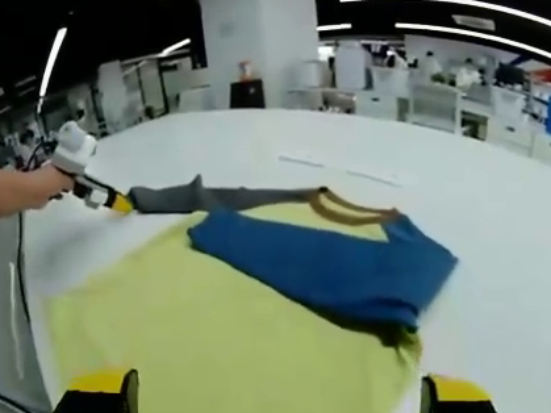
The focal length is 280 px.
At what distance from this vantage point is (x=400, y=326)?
0.645ft

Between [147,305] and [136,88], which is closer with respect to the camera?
[147,305]

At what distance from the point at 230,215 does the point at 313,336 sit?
224 mm

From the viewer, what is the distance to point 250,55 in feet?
9.099

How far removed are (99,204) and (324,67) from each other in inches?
104.88

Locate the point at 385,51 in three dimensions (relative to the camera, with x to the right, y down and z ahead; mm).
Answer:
(1942, -2836, 4175)

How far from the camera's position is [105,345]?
0.683 ft

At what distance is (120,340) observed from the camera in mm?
214

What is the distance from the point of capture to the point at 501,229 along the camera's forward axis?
0.314 m

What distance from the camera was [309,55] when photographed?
3083 mm

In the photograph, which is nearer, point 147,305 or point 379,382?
point 379,382

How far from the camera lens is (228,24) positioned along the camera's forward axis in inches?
108.41

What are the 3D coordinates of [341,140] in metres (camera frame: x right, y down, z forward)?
(0.177, -0.183, 0.731)

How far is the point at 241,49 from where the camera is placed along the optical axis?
280.0 cm

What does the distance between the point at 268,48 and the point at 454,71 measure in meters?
4.541

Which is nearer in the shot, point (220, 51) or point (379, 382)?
point (379, 382)

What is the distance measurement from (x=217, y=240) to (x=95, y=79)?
6.124 m

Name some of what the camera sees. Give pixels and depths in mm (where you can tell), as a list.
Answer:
- white table (518,237)
- yellow T-shirt (230,355): 197 mm
- brown collar (357,209): 380 mm
